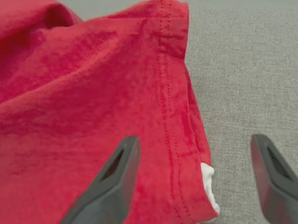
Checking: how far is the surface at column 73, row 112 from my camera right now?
0.166 meters
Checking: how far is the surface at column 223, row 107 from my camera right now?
0.202 meters
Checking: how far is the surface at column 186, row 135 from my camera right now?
0.167 meters
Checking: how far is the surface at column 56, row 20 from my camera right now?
0.184 meters
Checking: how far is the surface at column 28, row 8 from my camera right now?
0.173 meters
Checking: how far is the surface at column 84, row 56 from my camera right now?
0.170 meters
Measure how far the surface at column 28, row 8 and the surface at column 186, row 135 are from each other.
0.119 meters
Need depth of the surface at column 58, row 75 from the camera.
0.171 meters
